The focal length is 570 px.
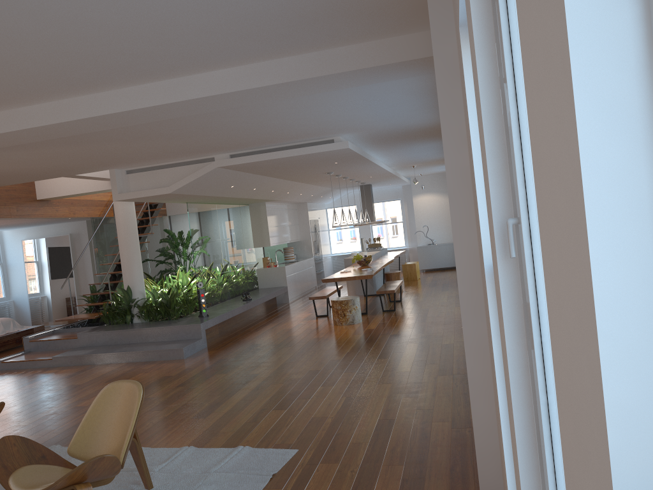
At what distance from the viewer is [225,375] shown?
21.4 ft

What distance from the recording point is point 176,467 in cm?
398

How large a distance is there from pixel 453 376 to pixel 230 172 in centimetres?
440

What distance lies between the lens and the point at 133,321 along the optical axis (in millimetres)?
9242

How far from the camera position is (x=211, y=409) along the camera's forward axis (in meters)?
5.28

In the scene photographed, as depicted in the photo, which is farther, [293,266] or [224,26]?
[293,266]

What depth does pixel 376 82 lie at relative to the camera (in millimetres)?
4343

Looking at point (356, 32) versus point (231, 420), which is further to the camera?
point (231, 420)

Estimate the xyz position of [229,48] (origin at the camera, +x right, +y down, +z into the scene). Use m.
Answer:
(-0.63, -1.28, 3.69)

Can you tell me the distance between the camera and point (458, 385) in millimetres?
5159

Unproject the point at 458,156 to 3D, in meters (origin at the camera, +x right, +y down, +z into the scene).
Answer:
(0.70, -0.47, 2.99)

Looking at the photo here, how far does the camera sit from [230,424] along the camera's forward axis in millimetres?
4789

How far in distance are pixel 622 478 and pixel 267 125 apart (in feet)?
19.1

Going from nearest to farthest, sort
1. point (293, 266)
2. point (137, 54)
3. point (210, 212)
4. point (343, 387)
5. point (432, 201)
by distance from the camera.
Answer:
point (137, 54) < point (343, 387) < point (210, 212) < point (293, 266) < point (432, 201)

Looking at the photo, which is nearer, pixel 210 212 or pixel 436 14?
pixel 436 14

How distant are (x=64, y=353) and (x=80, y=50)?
6.18m

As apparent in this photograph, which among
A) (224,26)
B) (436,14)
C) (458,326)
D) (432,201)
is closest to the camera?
(436,14)

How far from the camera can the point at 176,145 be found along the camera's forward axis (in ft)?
21.6

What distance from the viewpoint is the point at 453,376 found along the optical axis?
546 centimetres

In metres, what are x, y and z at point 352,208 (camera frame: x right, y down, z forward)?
(0.79, -1.11, 17.37)

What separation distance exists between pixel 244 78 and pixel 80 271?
1052 centimetres

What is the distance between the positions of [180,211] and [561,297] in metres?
13.6

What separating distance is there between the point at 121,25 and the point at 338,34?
4.36 ft
